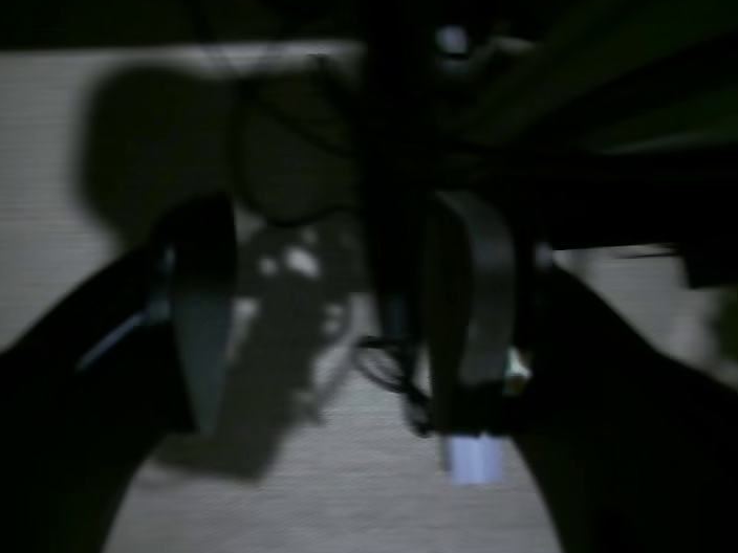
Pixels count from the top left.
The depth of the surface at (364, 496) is 19.3 cm.
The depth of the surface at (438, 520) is 19.4 cm.
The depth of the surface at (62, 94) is 17.7 cm.
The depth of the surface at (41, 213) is 18.1 cm.
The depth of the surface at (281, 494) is 19.2 cm.
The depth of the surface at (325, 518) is 19.3 cm.
